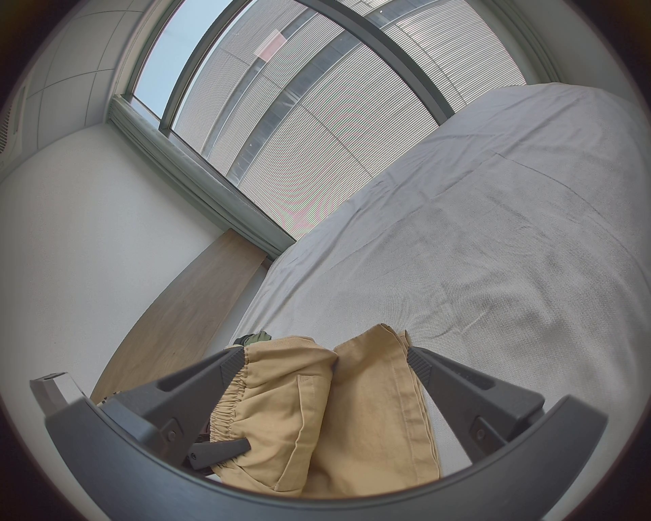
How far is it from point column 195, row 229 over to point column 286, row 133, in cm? approx. 98.2 cm
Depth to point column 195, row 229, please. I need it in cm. approx. 117.4 cm
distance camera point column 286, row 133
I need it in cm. approx. 99.4 cm
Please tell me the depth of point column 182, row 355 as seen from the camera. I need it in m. approx. 0.676 m
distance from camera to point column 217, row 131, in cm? approx. 102.4 cm
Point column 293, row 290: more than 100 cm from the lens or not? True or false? false
